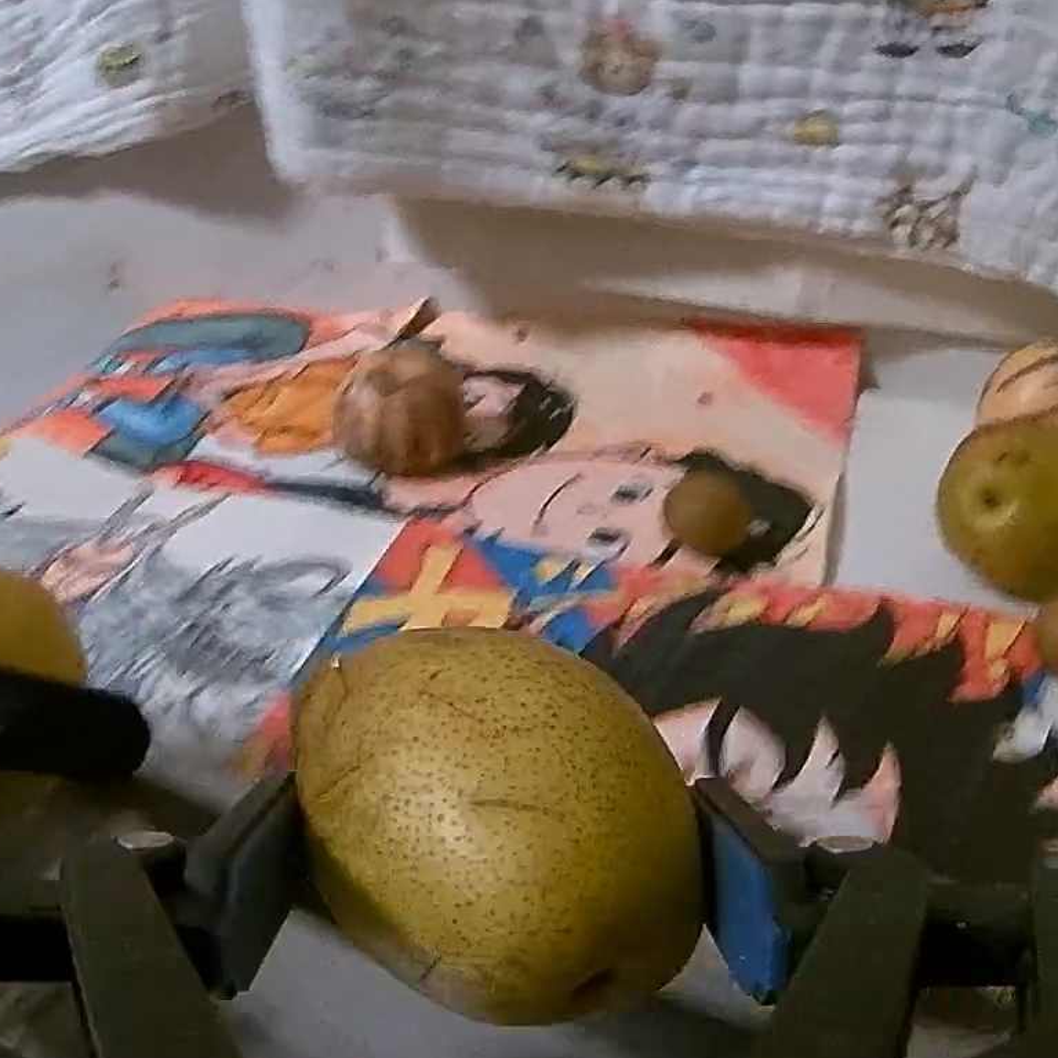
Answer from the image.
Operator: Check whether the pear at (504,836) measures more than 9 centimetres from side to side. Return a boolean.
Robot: False
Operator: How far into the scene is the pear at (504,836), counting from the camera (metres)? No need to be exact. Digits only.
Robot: 0.11
